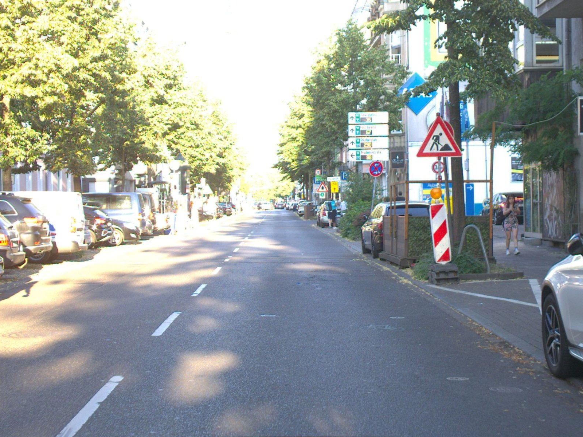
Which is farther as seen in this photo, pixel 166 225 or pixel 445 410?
pixel 166 225

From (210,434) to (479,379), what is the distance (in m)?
3.43

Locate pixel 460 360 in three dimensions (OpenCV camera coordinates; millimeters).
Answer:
(1617, 1353, 11977)

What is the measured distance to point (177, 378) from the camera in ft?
34.1

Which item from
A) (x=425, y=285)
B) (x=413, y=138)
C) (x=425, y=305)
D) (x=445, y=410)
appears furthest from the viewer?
(x=413, y=138)

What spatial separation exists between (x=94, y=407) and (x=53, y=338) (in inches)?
205

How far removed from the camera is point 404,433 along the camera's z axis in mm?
8239

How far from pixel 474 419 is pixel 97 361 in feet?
13.8

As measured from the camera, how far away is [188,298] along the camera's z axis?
63.8 ft

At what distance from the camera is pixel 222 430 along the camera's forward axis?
8223 mm

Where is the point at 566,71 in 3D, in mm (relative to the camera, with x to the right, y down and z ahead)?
(6858, -3649, 31117)

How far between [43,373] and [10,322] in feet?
18.2

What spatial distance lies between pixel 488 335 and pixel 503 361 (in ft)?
7.90

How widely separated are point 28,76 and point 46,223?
4.76m

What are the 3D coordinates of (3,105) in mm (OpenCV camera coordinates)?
(-7978, -3119, 34604)

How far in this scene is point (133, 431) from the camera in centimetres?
815

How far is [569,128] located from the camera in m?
31.4

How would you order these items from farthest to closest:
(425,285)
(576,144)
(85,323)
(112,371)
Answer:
(576,144), (425,285), (85,323), (112,371)

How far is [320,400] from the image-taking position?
31.3 ft

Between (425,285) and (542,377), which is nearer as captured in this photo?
(542,377)

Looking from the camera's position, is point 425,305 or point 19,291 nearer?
point 425,305

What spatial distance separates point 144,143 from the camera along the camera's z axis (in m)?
60.7

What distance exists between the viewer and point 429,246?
26.7 metres
